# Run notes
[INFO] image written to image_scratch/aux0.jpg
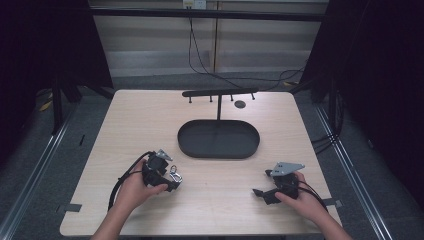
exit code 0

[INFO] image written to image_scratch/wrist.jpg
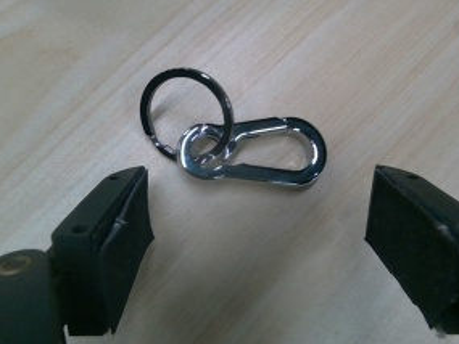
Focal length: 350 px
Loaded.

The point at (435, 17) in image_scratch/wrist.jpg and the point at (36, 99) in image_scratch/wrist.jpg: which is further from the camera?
point at (435, 17) in image_scratch/wrist.jpg
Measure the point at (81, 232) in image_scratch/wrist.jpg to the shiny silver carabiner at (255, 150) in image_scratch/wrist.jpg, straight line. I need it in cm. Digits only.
6.8
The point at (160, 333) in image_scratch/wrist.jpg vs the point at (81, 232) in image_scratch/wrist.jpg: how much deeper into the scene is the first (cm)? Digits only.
3.9
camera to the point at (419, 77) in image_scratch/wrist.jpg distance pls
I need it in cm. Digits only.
13.2
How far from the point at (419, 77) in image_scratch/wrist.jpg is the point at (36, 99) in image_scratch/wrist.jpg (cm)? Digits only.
13.7
